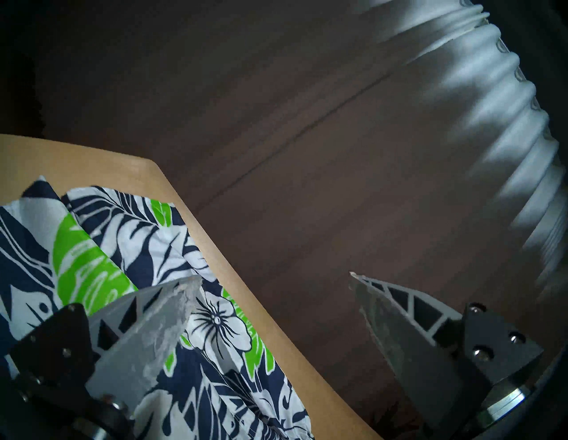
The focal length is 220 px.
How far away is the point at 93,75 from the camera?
35.21 inches

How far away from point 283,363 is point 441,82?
138.1cm

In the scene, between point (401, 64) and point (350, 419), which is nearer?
point (350, 419)

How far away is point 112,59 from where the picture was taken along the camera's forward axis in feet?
2.91

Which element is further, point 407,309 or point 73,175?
point 73,175

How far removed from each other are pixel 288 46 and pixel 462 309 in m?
1.62

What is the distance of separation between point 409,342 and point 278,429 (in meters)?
0.29

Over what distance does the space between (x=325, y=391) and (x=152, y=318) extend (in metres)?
0.60

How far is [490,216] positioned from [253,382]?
1.39 m

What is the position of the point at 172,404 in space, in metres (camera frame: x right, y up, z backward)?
(-0.088, -0.153, -0.147)

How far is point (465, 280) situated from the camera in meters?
1.00

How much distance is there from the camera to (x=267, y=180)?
3.198 feet

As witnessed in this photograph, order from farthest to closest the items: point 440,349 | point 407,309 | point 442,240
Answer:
point 442,240
point 407,309
point 440,349

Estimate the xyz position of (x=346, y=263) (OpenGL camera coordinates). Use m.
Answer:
(0.315, -0.214, -1.012)

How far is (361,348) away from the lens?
1049 mm

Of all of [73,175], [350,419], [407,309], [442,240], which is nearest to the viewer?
[407,309]

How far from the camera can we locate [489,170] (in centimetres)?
96.6

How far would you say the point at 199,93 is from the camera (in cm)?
91.6

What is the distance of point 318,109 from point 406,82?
468 mm

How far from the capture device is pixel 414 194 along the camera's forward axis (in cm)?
98.0

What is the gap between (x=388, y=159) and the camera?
0.97 meters

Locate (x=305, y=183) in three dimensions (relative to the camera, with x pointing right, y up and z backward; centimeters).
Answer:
(11.6, 15.8, -97.9)

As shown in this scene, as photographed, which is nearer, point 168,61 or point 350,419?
point 350,419
